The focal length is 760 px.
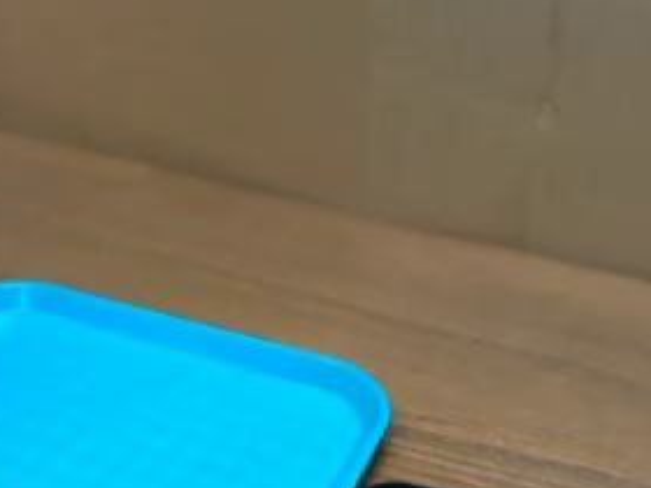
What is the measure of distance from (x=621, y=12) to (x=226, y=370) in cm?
38.0

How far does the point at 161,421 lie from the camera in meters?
0.411

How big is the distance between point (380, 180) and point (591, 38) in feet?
0.722

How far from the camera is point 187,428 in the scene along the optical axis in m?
0.408

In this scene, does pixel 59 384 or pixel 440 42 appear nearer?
pixel 59 384

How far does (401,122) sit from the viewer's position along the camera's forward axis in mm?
657

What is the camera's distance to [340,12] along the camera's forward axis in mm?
645

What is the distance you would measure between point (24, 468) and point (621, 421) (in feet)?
1.072

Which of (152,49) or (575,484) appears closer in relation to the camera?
(575,484)

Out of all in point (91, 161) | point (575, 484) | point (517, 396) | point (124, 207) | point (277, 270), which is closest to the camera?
point (575, 484)

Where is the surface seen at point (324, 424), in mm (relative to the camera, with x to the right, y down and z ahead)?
(0, 99, 414)

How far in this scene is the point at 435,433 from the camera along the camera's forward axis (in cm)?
41.8

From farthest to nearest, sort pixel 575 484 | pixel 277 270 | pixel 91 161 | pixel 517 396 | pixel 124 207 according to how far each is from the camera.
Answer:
pixel 91 161 → pixel 124 207 → pixel 277 270 → pixel 517 396 → pixel 575 484

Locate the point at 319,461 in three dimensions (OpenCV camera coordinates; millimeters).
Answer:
(-3, 112, 388)

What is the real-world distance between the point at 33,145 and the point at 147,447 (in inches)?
22.30

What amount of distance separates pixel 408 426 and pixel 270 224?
0.298m

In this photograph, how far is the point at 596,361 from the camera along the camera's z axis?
0.493 metres

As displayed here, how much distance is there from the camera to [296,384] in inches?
17.61

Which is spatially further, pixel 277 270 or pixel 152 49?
pixel 152 49

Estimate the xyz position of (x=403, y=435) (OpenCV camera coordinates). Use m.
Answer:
(0.043, 0.106, 0.415)

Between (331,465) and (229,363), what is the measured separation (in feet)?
0.359

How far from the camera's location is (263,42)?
0.692 m

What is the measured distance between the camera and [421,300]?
1.834ft
